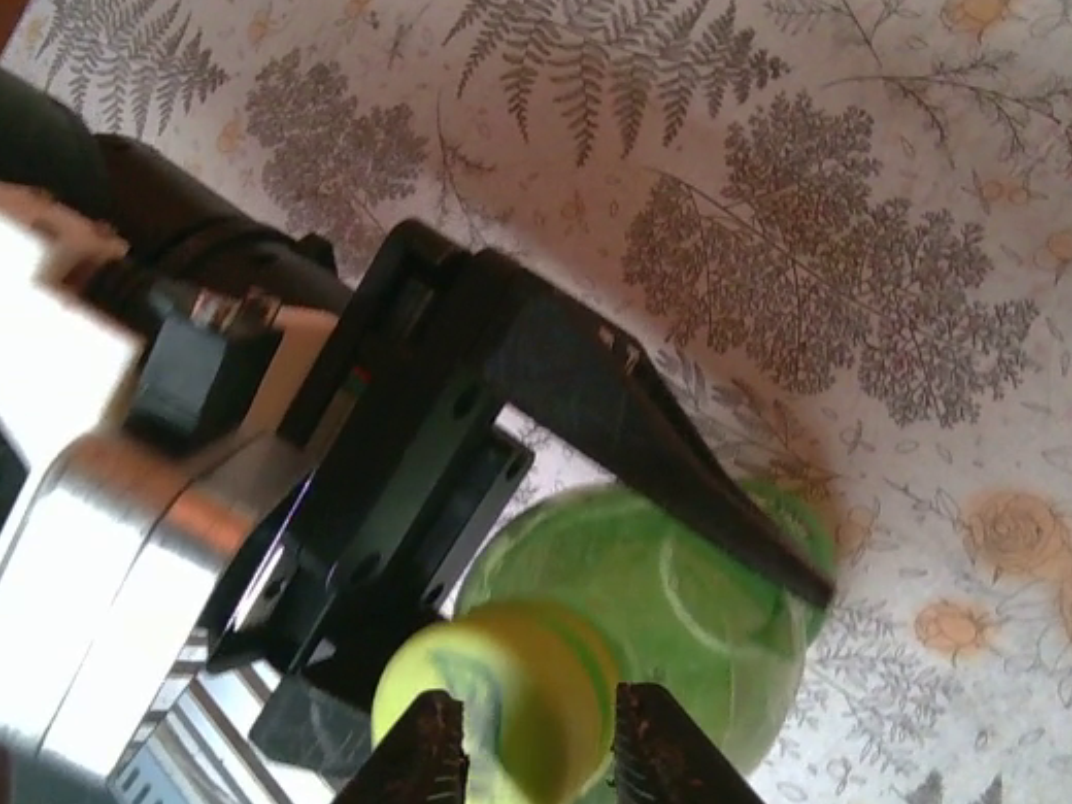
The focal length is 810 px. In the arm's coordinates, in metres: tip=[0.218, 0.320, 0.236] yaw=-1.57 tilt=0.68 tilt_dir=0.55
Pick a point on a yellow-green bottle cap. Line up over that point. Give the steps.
Yellow-green bottle cap: at (530, 671)
Spot straight below the gripper: (553, 717)
Error right in the picture ≈ -0.003 m
Error up in the picture ≈ 0.006 m
Picture right, in the arm's axes = (cos(yaw), sin(yaw)) = (cos(-1.57), sin(-1.57)) = (0.001, -1.000)
Picture up, in the arm's axes = (-sin(yaw), cos(yaw)) = (1.000, 0.001)
Move = error right × picture right + error up × picture up = -0.003 × (0.001, -1.000) + 0.006 × (1.000, 0.001) = (0.006, 0.003) m
Goal = tip + move = (0.218, 0.320) + (0.006, 0.003) = (0.224, 0.323) m
Distance to move = √(0.006² + 0.003²) = 0.007 m
Already lined up (within 0.02 m)? 0.007 < 0.02, so yes
